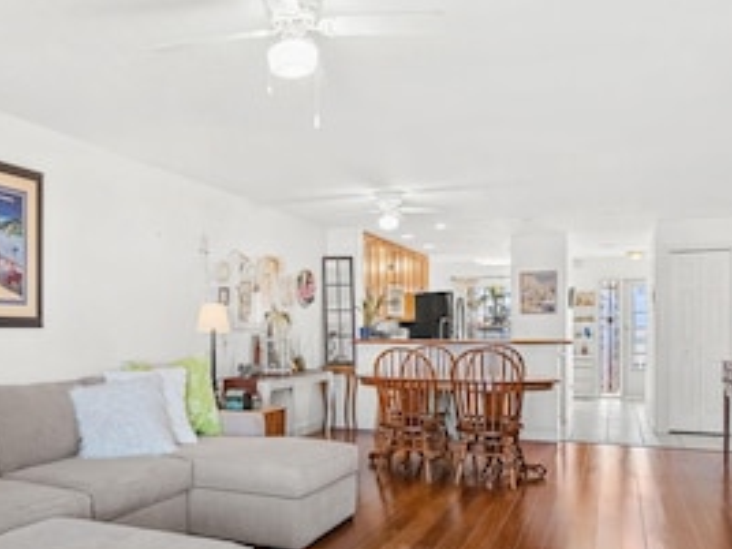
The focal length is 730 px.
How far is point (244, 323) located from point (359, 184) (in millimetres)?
1629

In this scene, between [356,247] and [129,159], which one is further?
[356,247]

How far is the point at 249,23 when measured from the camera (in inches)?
115

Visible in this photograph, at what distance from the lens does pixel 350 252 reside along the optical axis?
8.74 metres

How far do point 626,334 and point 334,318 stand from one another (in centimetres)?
514

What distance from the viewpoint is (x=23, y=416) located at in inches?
134

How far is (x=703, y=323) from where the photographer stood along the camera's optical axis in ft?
27.2

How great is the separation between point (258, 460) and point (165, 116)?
198 cm

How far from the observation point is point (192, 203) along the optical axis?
19.0 feet

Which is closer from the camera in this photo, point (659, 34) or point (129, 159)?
point (659, 34)

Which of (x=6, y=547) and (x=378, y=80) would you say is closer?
(x=6, y=547)

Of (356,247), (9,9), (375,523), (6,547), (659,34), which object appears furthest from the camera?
(356,247)

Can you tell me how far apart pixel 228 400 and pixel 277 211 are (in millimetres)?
2404

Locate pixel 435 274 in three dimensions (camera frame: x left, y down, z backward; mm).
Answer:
(-1117, 60, -13531)

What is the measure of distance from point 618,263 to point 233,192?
700cm

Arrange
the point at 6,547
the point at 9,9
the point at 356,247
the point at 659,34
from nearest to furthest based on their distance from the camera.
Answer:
the point at 6,547 → the point at 9,9 → the point at 659,34 → the point at 356,247

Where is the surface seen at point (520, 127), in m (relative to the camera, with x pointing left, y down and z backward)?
(-0.85, -0.84, -4.60)

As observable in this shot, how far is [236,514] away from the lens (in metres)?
3.60

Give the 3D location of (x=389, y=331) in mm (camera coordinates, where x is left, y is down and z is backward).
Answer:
(-187, 656, -8111)

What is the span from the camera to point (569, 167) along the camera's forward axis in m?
5.70

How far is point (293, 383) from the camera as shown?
7028 millimetres

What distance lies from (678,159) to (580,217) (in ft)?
7.93

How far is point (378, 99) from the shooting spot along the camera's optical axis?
397cm
